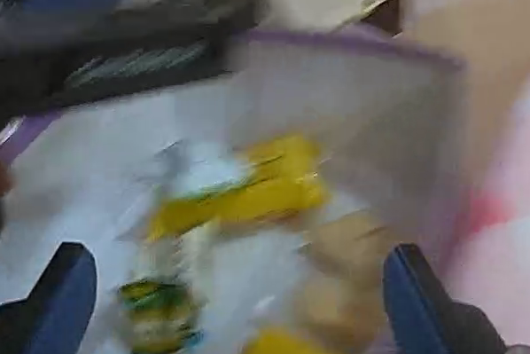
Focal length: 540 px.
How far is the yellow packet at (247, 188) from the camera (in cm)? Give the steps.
Actual size ≈ 11.8 cm
Edge pixels: (151, 221), (318, 165)
Size in pixels = √((318 - 151)² + (221 - 165)²) = 176 px
Depth = focal length · actual size / size in pixels = 540 · 11.8 / 176 = 36.2 cm
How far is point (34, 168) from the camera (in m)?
0.368
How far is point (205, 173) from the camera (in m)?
0.359
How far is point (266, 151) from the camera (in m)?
0.354
